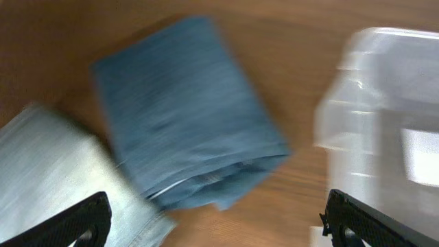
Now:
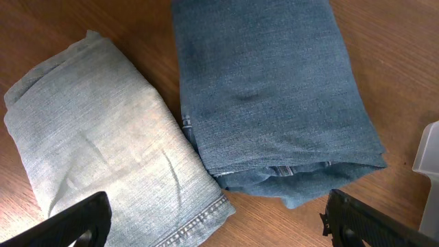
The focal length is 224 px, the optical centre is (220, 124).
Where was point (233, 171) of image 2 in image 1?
[162, 190]
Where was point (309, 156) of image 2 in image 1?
[220, 161]
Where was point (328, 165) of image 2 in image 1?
[246, 164]
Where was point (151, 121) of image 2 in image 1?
[89, 166]
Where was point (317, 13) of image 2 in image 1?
[206, 48]
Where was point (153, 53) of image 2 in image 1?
[90, 109]
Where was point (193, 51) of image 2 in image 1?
[112, 101]
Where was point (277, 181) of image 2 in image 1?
[208, 189]
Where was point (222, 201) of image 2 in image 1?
[158, 218]
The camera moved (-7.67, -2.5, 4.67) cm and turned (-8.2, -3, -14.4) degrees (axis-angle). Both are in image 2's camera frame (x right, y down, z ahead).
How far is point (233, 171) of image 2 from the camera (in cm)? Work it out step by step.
In image 1: (162, 190)
Lens distortion: small
Corrected for the turn = (162, 190) rotated by (8.2, 3, 14.4) degrees = (166, 142)
Parallax in x = 166 - 233 = -67 px
Pixels from centre = 166 - 220 = -54 px
Depth = (focal length * move right - pixels from centre * move ahead) / parallax = (224 * (-7.67) - (-54) * 4.67) / (-67) = (-1718.08 - (-252.18)) / (-67) = -1465.9 / (-67) = 21.9 cm
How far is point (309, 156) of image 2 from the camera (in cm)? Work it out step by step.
In image 1: (220, 161)
Lens distortion: small
Corrected for the turn = (220, 161) rotated by (8.2, 3, 14.4) degrees = (226, 129)
Parallax in x = 226 - 309 = -83 px
Pixels from centre = 226 - 220 = 6 px
Depth = (focal length * move right - pixels from centre * move ahead) / parallax = (224 * (-7.67) - 6 * 4.67) / (-83) = (-1718.08 - 28.02) / (-83) = -1746.1 / (-83) = 21.0 cm
